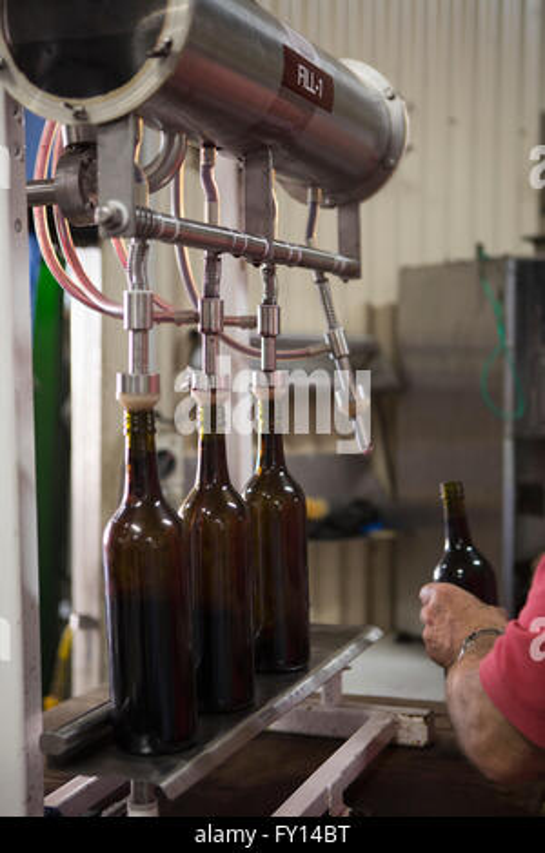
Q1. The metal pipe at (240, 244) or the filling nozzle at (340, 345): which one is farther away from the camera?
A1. The filling nozzle

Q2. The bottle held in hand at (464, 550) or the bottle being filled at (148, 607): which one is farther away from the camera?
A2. The bottle held in hand

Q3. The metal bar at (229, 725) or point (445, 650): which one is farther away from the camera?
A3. Point (445, 650)

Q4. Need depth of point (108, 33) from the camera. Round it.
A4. ~1.2 meters

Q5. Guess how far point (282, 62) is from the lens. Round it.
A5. ~1.3 meters

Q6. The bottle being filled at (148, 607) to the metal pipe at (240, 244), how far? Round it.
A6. ~0.4 meters

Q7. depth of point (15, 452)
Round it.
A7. ~1.2 meters

